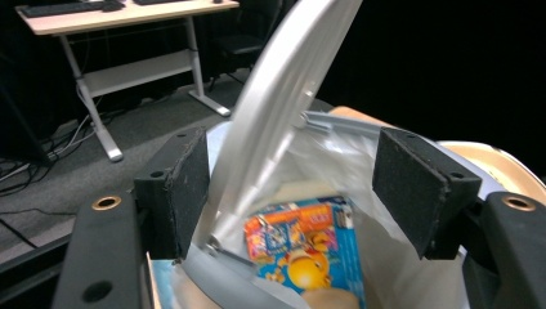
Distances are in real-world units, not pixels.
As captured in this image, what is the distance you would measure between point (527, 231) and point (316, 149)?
212 millimetres

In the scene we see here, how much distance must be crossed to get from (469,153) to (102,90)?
1.916m

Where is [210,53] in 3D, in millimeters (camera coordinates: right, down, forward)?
(-503, -814, 2239)

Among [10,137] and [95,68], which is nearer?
[10,137]

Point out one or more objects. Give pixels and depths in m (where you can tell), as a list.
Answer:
- lid [283, 104]
- bright packet [303, 249]: 0.281 m

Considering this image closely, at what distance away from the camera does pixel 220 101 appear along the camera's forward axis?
2.211 metres

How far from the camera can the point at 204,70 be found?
2.276 m

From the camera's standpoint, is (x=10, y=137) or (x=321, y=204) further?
(x=10, y=137)

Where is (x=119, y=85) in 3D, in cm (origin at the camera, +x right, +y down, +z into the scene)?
(-98.4, -44.2, 177.5)

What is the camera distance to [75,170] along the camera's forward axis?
1567 millimetres

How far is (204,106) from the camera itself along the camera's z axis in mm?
2180

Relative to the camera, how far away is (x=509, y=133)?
888mm

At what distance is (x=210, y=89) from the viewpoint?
2370 millimetres

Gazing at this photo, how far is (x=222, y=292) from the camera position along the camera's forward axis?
0.430ft

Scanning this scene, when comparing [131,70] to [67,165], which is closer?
[67,165]

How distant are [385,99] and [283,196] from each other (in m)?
1.149

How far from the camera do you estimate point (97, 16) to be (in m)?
1.313

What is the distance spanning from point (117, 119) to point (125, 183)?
727 millimetres
